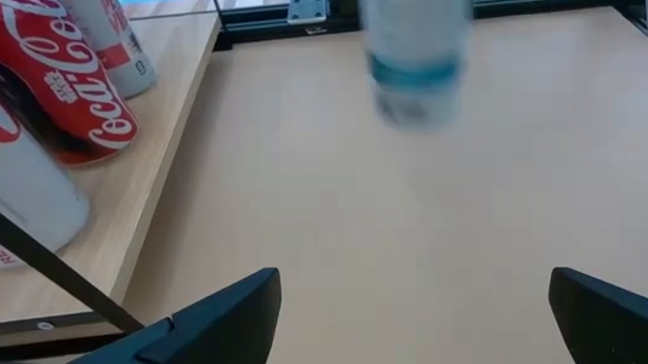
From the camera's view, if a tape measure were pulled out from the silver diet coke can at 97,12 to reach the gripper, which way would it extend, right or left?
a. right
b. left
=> a
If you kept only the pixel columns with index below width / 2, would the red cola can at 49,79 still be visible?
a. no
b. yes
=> b
